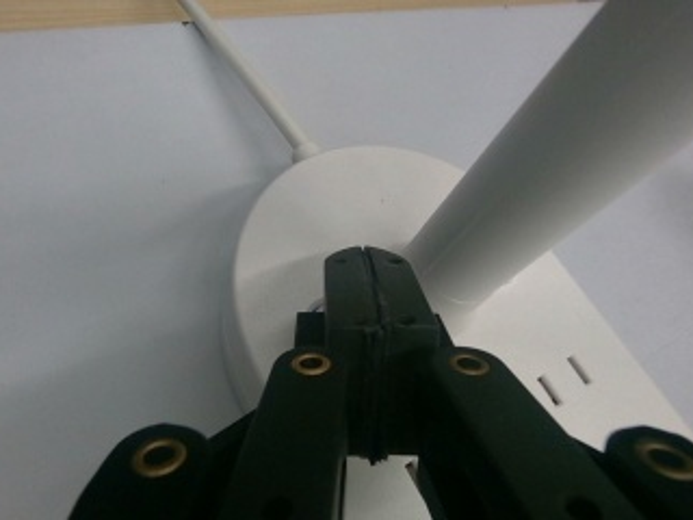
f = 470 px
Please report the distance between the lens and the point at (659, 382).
7.0 inches
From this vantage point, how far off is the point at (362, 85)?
8.1 inches
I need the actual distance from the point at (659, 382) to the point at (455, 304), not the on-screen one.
5.1 inches
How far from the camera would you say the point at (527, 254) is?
3.6 inches
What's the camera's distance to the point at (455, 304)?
3.8 inches
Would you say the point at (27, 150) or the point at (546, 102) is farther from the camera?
The point at (27, 150)
